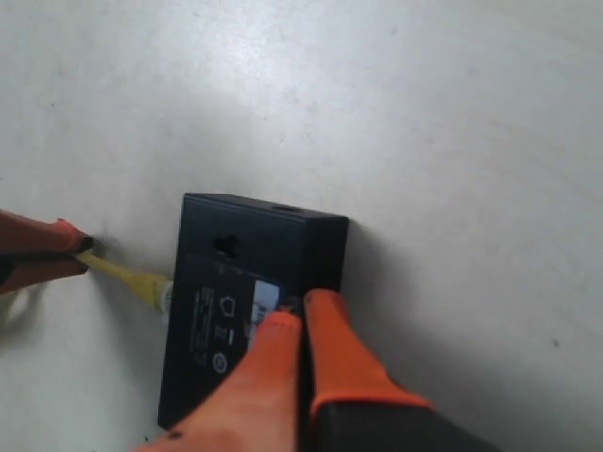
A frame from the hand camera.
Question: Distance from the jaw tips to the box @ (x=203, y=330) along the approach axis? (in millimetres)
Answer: 17

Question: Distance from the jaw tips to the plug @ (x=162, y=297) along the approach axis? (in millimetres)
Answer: 53

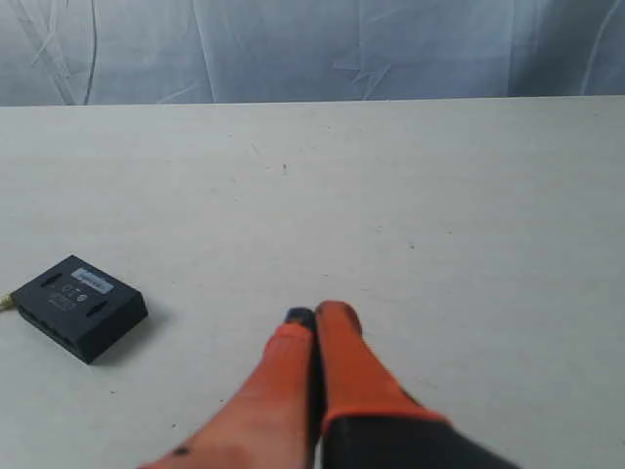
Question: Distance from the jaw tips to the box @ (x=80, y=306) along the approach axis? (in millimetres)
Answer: 197

